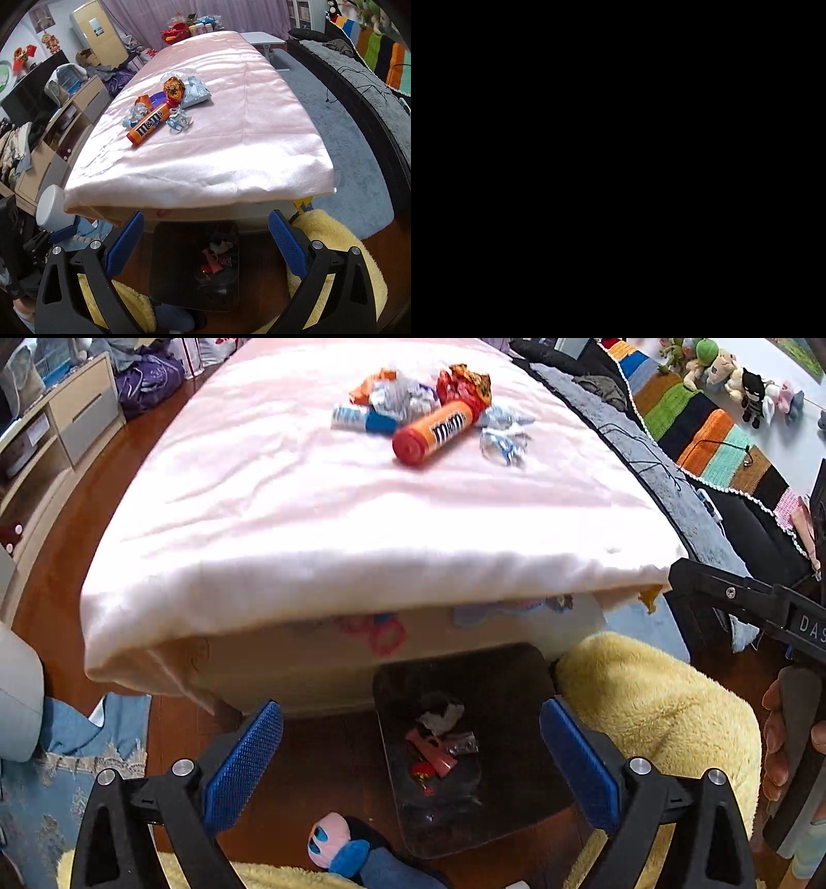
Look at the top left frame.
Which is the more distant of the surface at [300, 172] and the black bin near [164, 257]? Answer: the black bin near [164, 257]
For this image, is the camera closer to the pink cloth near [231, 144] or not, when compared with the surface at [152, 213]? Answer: yes
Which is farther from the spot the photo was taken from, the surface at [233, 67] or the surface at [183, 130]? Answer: the surface at [233, 67]
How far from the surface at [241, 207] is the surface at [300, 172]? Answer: 0.177 m
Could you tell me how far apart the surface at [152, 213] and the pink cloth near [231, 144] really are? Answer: 0.266 m
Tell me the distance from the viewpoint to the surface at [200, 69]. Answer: 0.375 m
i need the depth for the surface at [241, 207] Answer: 0.310 m
